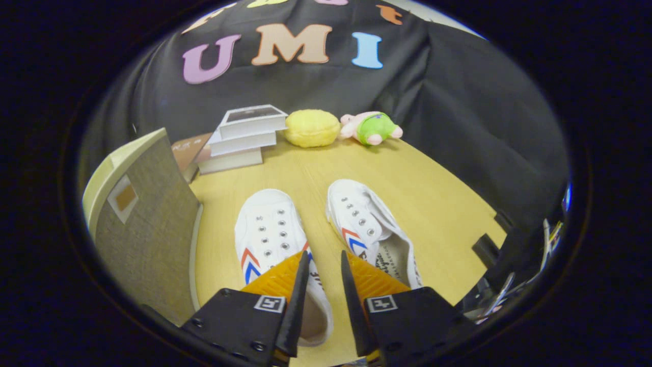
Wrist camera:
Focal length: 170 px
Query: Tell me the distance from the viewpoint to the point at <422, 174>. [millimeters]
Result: ~383 mm
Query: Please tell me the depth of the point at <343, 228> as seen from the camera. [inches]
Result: ~8 in
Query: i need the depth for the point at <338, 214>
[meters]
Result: ~0.21 m
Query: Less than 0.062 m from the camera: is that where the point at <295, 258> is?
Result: No
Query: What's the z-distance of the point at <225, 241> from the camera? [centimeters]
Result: ~21 cm
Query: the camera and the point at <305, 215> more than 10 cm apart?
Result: Yes
